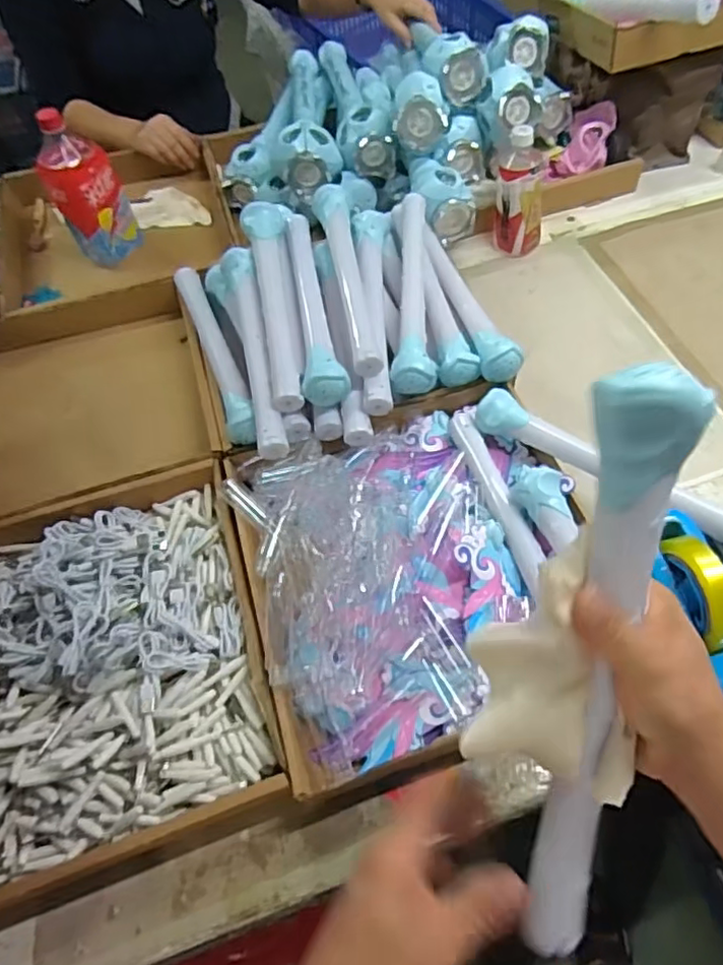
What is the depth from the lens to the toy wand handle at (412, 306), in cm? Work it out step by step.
Edge pixels: (415, 193), (413, 396)
True size parallel to the image plane ≈ 26.2 cm
Apparent size = √((415 - 413)² + (396 - 193)²) = 203 px
Focal length ≈ 620 px
Distance from the camera = focal length · true size / apparent size = 620 · 26.2 / 203 = 80.0 cm
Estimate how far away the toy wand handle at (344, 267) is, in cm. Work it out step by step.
Edge pixels: (325, 185), (373, 376)
True size parallel to the image plane ≈ 24.8 cm
Apparent size = √((373 - 325)² + (376 - 185)²) = 197 px
Distance from the camera = focal length · true size / apparent size = 620 · 24.8 / 197 = 78.1 cm
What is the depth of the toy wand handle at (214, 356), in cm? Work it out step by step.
Edge pixels: (187, 267), (249, 445)
True size parallel to the image plane ≈ 24.4 cm
Apparent size = √((249 - 187)² + (445 - 267)²) = 188 px
Distance from the camera = focal length · true size / apparent size = 620 · 24.4 / 188 = 80.5 cm
